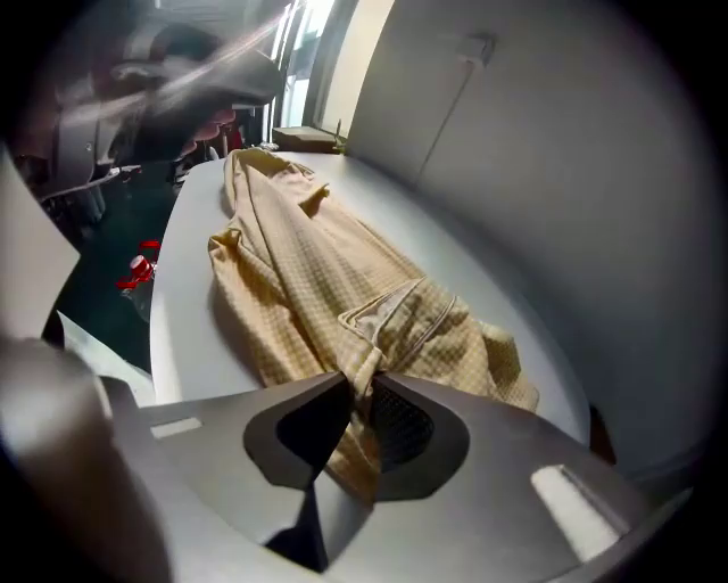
Is the spot at pixel [387, 207] nearer the camera than the spot at pixel [282, 202], or is it the reverse?
the spot at pixel [282, 202]

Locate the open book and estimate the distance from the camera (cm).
I don't see the open book anywhere in the frame.

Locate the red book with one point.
I don't see a red book.

